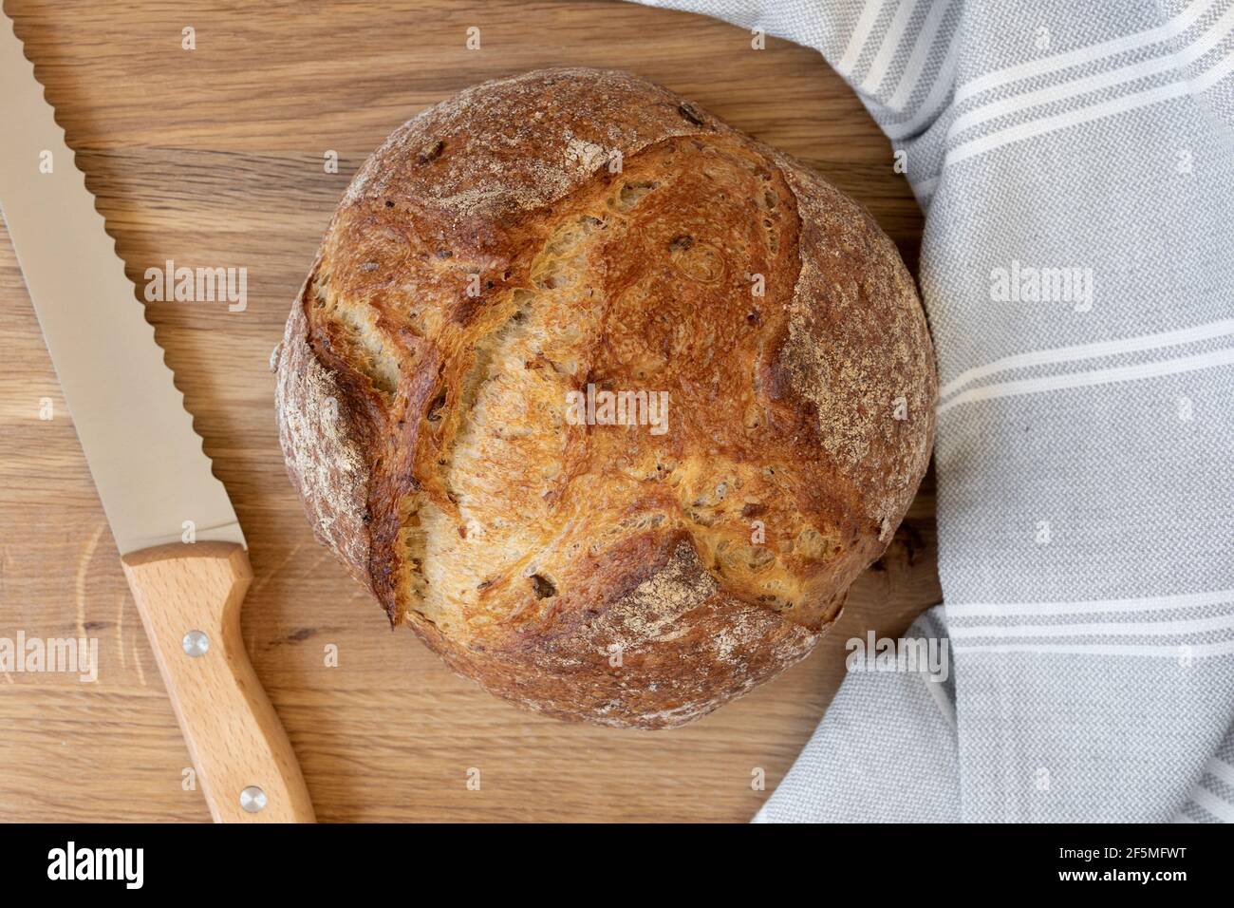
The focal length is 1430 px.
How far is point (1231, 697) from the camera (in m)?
0.48
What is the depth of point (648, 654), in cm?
42.9
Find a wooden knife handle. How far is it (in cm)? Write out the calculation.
Location: (216, 681)
Edges: (169, 545), (268, 822)
Span in pixels = √((268 - 169)² + (822 - 545)²) = 294 px
Actual span ≈ 10.5 cm
Depth = focal length · actual span / span in pixels = 1430 · 10.5 / 294 = 51.1 cm
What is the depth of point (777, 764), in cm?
53.1
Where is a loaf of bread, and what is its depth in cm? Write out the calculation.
Location: (601, 395)
Edges: (359, 173), (838, 608)
Span in pixels = √((838 - 359)² + (608 - 173)²) = 647 px
Actual span ≈ 19.1 cm
Depth = focal length · actual span / span in pixels = 1430 · 19.1 / 647 = 42.2 cm
